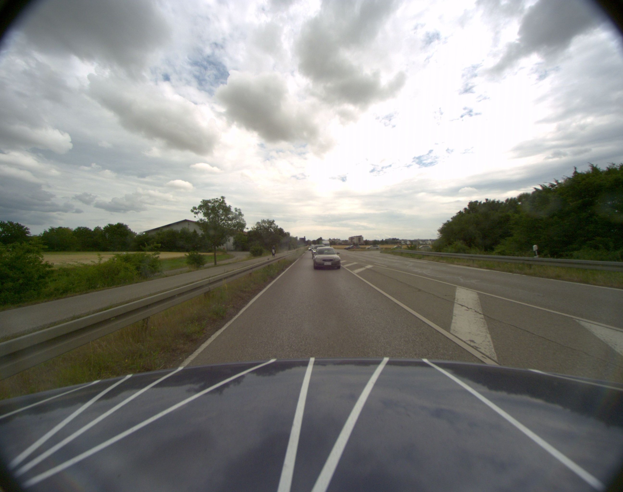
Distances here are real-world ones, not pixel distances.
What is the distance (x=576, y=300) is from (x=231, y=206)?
23.5 metres

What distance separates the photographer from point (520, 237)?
16.5 metres

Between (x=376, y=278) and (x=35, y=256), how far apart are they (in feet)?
44.2

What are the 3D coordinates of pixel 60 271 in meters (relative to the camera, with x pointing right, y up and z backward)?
(-10.84, -0.97, -9.40)

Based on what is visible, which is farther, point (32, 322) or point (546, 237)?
point (546, 237)

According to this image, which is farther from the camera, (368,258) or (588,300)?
(368,258)

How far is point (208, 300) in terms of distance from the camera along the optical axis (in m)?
5.46

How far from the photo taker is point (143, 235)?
56.7 metres

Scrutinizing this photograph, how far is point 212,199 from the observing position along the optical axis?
21.6m

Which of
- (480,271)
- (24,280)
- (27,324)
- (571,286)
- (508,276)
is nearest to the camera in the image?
(27,324)

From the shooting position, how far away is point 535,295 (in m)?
6.53

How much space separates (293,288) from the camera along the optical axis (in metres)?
8.57

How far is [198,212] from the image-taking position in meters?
19.9

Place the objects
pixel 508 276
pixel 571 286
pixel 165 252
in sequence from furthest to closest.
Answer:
pixel 165 252 > pixel 508 276 > pixel 571 286

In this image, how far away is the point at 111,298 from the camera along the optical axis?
25.7 ft

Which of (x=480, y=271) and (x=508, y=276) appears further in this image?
(x=480, y=271)

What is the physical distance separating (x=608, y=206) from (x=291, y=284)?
20.2 meters

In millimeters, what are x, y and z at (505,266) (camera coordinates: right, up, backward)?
(10069, -950, -11442)

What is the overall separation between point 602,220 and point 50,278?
2721 cm

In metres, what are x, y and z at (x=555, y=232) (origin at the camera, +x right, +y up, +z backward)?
(16.00, 1.07, -14.43)

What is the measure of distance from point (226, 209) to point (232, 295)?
51.7ft

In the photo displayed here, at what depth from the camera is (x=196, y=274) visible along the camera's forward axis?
46.3ft

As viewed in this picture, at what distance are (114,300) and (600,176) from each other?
2717 cm
